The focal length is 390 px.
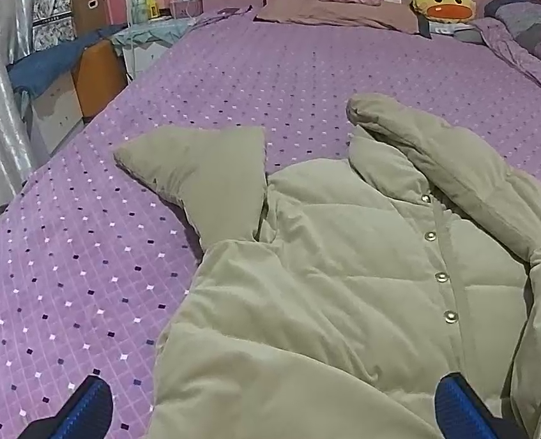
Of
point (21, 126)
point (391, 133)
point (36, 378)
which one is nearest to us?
point (36, 378)

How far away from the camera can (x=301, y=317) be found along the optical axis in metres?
0.369

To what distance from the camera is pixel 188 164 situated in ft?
1.786

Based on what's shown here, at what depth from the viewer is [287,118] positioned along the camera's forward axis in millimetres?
802

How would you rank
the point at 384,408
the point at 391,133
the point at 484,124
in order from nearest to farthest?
the point at 384,408 < the point at 391,133 < the point at 484,124

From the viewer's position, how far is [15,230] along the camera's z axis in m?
0.583

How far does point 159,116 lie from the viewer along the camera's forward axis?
851 millimetres

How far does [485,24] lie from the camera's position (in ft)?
4.681

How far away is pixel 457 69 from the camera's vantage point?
111.5cm

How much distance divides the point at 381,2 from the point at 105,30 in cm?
145.8

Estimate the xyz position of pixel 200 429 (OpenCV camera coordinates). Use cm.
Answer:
(-5.7, 16.8, 28.2)

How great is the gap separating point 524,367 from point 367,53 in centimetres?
113.7

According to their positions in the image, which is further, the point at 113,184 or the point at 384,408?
the point at 113,184

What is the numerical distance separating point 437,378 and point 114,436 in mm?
324

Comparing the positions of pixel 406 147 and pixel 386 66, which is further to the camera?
pixel 386 66

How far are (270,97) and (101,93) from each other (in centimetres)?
141.6

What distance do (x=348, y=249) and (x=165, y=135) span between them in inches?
15.42

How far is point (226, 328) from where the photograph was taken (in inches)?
14.15

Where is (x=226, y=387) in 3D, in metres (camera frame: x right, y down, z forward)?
(-0.037, 0.139, 0.305)

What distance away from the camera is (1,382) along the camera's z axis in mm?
362

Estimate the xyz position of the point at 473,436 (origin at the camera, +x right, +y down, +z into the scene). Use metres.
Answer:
(0.053, 0.054, 0.080)

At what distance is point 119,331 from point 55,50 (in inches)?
72.49

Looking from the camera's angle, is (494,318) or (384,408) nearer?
(384,408)
